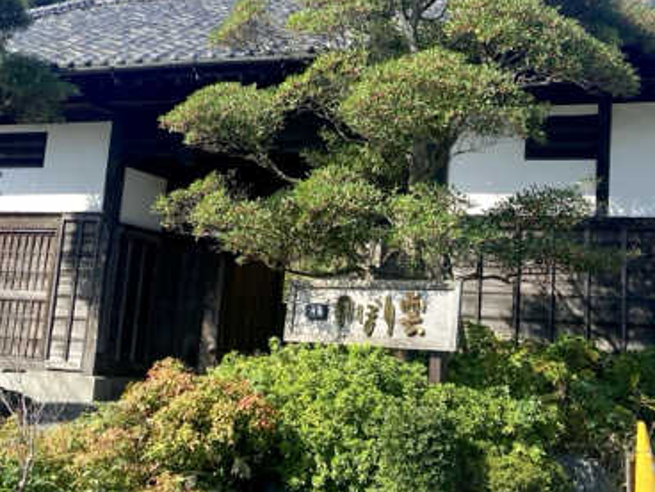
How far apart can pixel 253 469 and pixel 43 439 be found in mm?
1429

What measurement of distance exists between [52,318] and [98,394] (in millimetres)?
1251

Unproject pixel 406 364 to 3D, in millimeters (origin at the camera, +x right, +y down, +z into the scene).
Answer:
(617, 913, 7797)

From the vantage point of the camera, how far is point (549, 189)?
27.2 ft

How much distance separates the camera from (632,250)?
9.80 metres

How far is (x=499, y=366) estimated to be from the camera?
8131 mm

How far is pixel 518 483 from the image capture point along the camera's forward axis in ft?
21.9

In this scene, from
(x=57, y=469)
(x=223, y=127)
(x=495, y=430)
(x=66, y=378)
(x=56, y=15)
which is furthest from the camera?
(x=56, y=15)

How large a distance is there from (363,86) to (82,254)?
257 inches

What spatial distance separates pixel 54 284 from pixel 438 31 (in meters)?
6.91

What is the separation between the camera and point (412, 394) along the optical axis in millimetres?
7301

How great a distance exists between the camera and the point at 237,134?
27.9 feet

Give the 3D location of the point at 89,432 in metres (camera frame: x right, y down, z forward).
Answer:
(-1.57, 1.22, 6.65)

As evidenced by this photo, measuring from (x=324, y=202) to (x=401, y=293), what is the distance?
913 millimetres

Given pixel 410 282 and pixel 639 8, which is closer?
pixel 410 282

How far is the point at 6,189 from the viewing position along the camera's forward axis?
13429 millimetres

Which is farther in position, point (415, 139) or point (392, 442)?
point (415, 139)

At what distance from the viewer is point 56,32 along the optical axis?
16344mm

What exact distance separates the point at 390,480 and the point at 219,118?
11.3ft

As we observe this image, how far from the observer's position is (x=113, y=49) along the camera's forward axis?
535 inches

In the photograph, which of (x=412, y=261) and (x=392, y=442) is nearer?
(x=392, y=442)

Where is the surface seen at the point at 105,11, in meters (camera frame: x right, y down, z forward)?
(-4.08, -4.31, 17.85)

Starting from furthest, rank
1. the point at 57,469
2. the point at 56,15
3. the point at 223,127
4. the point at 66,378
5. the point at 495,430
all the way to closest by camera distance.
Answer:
the point at 56,15
the point at 66,378
the point at 223,127
the point at 495,430
the point at 57,469
